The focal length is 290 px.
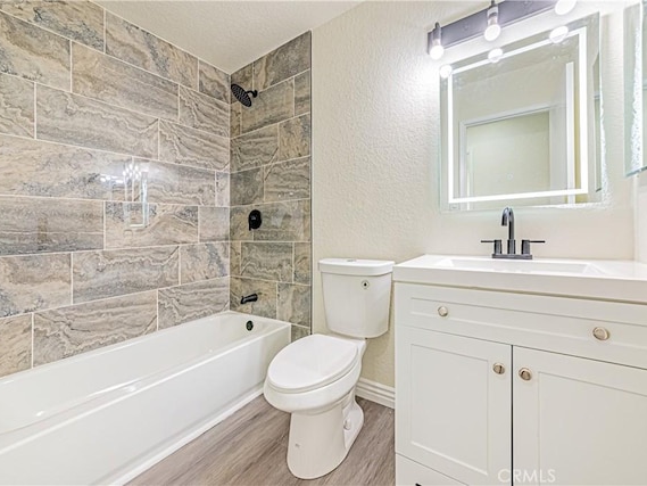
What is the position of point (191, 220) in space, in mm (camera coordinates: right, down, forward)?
(-1005, -175, 2268)

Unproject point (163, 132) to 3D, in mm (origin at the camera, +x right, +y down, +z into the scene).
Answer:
(-1123, -776, 2090)

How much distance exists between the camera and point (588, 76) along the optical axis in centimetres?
121

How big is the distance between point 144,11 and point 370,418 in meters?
2.77

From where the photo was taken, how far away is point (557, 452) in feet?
2.71

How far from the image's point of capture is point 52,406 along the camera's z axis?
1550 millimetres

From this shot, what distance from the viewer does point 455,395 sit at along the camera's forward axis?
39.1 inches

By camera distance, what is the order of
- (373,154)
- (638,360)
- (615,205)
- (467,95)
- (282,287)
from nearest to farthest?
(638,360) → (615,205) → (467,95) → (373,154) → (282,287)

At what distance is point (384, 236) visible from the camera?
1.72 metres

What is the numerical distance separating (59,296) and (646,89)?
8.92ft

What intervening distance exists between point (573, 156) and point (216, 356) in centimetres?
201

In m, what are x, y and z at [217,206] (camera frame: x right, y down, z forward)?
(-0.87, -0.30, 2.46)

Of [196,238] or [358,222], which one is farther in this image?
[196,238]

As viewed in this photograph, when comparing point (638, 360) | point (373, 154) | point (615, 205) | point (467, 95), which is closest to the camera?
point (638, 360)

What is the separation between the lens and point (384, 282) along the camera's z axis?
1540mm

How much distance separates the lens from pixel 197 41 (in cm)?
211

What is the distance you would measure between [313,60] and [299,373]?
6.45 feet

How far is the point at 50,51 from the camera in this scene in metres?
1.61

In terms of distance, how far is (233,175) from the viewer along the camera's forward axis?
251cm

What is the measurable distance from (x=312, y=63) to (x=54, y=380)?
241cm

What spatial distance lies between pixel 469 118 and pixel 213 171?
1.89 meters

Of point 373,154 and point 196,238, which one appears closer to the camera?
point 373,154

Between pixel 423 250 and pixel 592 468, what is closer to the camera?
pixel 592 468
